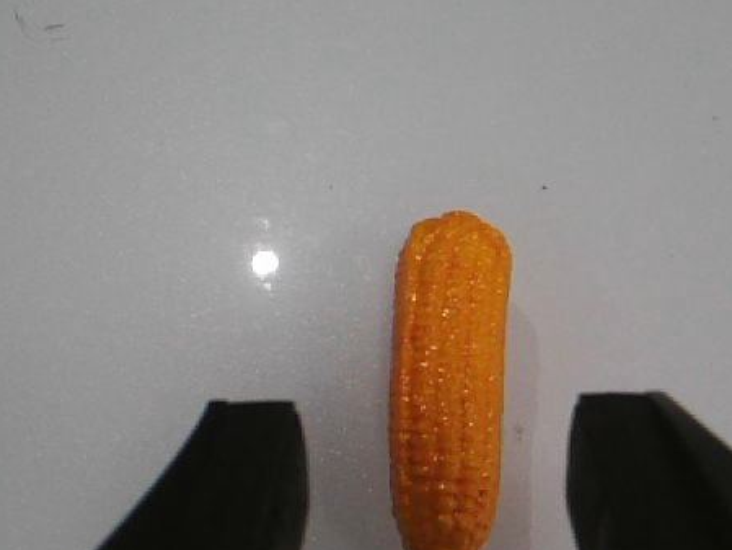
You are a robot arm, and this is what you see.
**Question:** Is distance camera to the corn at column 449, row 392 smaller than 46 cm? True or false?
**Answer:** True

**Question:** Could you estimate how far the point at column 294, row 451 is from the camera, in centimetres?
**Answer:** 10.7 cm

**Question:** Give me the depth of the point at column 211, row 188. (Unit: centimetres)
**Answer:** 37.8 cm

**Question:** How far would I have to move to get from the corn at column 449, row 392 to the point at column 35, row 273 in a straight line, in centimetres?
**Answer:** 19.6 cm

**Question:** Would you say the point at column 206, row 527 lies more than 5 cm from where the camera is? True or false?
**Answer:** True

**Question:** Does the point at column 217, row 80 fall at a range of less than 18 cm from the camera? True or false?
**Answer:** False

